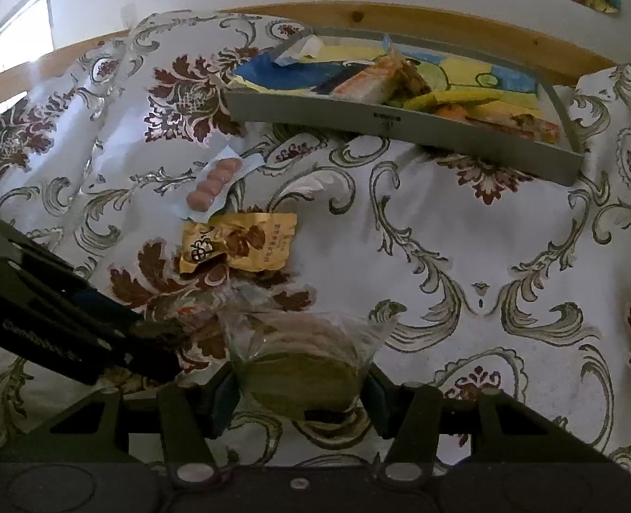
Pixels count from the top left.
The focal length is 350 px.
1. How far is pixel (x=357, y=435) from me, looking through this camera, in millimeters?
Approximately 151 mm.
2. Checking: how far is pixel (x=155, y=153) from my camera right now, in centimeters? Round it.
I'd say 36 cm.
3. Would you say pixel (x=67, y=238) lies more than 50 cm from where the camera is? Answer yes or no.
No
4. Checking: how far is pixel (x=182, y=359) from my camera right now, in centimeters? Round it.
I'd say 19 cm.
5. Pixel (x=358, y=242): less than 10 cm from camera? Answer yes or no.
No
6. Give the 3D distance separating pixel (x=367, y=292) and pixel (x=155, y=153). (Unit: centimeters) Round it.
It's about 28 cm.
